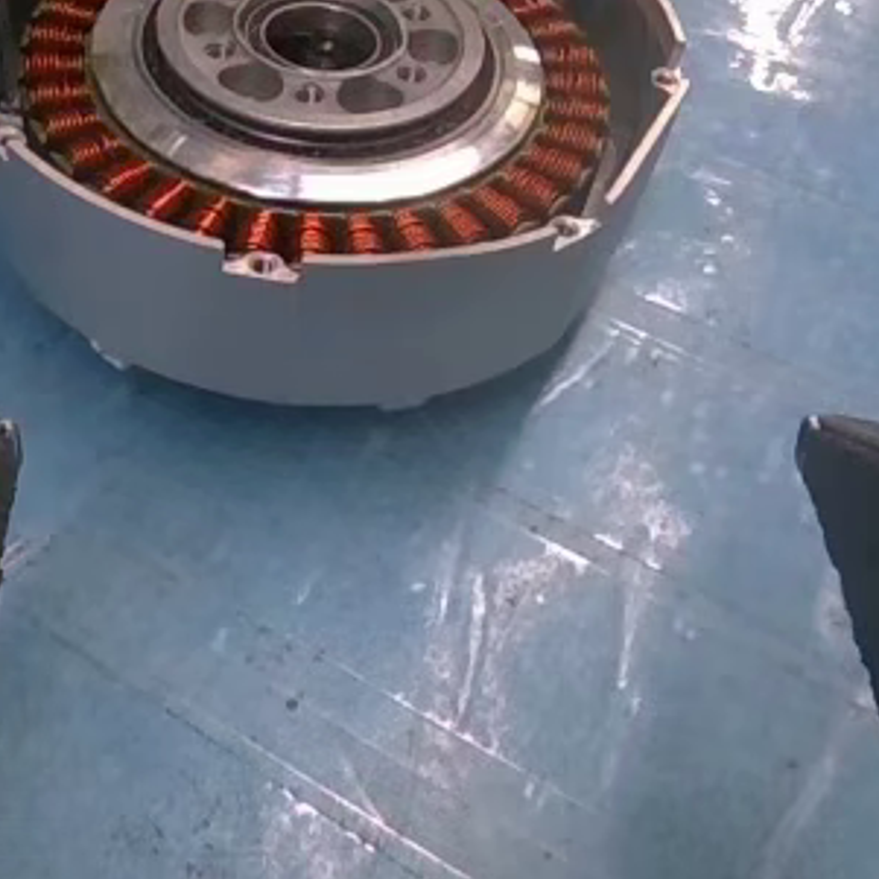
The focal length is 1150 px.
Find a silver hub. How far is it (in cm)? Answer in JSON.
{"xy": [319, 36], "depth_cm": 15.9}
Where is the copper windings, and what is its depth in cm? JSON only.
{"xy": [313, 220], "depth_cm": 13.5}
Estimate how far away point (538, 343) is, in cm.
14.3
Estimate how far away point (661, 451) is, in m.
0.150
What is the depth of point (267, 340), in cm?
13.0
